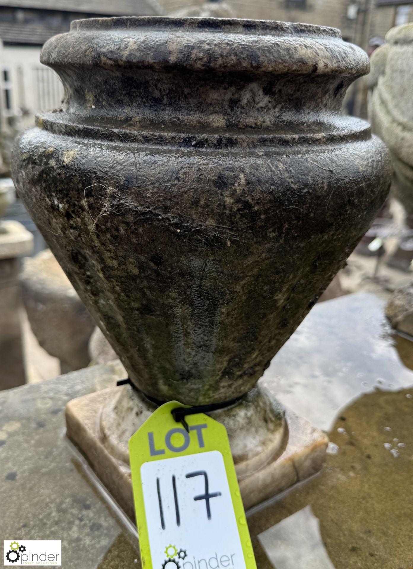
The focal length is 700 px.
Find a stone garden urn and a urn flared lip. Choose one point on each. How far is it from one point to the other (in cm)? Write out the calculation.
Stone garden urn: pixel (200, 215), depth ≈ 47.4 cm
Urn flared lip: pixel (204, 45), depth ≈ 47.8 cm
Offset in the image plane ≈ 11.6 cm
Depth offset = 47.8 − 47.4 = 0.4 cm
Straight-line distance = √(offset in the image plane² + depth offset²) = √(11.6² + 0.4²) = 11.6 cm
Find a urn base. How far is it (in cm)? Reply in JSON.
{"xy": [250, 468], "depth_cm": 64.1}
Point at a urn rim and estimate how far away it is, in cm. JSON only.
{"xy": [205, 25], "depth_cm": 50.3}
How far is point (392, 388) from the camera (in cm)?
84.5
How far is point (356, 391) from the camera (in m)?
0.83
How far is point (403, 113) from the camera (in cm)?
91.2
